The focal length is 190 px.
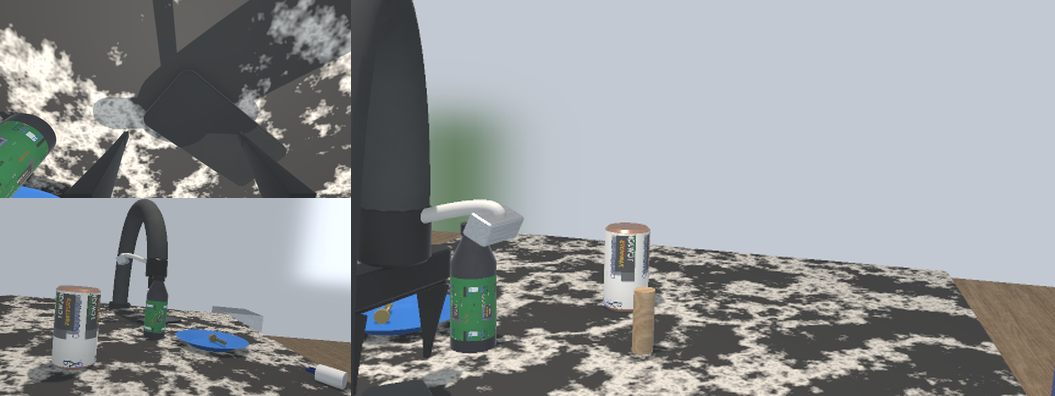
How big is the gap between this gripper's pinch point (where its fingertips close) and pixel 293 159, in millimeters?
144

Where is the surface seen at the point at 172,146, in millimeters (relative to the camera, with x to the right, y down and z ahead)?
(-4, 54, 217)

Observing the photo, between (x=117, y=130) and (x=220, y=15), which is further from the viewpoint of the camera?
(x=117, y=130)

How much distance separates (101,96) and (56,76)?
0.142 feet

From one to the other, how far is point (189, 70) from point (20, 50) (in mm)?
150

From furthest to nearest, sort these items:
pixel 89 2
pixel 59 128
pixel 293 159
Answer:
1. pixel 293 159
2. pixel 59 128
3. pixel 89 2

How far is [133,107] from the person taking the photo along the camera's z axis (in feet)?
0.642

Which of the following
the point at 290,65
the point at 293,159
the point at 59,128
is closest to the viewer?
the point at 290,65

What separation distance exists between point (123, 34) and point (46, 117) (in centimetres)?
12.0

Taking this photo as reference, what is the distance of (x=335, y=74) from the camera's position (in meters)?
0.183

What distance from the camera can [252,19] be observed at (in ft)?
0.532

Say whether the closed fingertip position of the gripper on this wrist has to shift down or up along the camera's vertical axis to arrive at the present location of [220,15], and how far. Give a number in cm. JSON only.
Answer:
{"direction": "up", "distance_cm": 10.1}

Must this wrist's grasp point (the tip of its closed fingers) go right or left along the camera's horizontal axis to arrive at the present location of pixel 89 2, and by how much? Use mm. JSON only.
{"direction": "left", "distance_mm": 75}

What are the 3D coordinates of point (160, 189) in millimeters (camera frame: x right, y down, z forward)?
(-18, 115, 245)

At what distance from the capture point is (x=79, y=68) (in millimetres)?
178

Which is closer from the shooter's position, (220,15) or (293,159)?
(220,15)

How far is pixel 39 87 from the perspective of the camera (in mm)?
185

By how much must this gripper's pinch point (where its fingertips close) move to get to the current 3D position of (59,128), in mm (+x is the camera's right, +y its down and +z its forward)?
(-129, -1, 28)

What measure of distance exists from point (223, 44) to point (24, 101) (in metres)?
0.198

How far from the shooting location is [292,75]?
0.601 feet

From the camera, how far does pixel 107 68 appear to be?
0.586ft

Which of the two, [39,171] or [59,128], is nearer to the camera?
[59,128]

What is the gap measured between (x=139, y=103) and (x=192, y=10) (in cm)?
9.9

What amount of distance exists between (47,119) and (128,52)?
0.371ft

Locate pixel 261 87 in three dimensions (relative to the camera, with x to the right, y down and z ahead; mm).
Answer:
(83, -11, 188)

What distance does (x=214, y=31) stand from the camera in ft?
0.545

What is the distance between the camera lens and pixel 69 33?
6.51 inches
